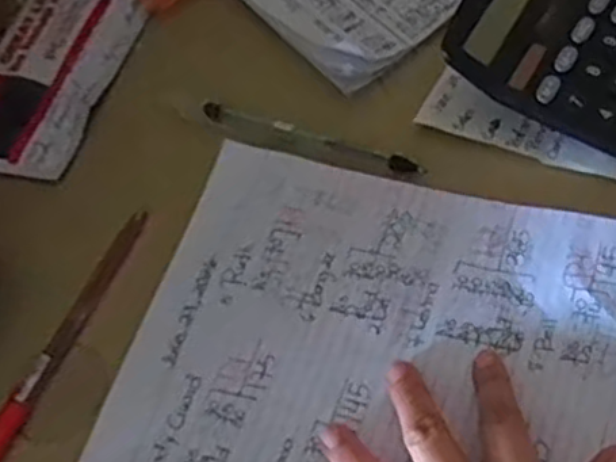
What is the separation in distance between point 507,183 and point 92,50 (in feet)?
0.897

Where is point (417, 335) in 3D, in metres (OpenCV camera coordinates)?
(0.055, 0.051, 0.417)

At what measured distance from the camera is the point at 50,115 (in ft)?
1.805

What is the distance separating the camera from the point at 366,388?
1.359 ft

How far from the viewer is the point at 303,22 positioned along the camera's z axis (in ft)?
1.688

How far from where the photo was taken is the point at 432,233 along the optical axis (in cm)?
43.7

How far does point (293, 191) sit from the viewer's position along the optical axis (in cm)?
46.6

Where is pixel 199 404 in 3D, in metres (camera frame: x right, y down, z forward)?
(-0.047, 0.083, 0.435)

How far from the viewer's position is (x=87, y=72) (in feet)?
1.835

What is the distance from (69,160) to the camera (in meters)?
0.532

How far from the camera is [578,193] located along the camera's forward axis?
422 mm

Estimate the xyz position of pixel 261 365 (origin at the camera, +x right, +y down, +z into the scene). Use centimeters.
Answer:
(-1.8, 6.5, 43.4)

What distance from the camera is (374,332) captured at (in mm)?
424

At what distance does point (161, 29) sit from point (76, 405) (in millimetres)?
226
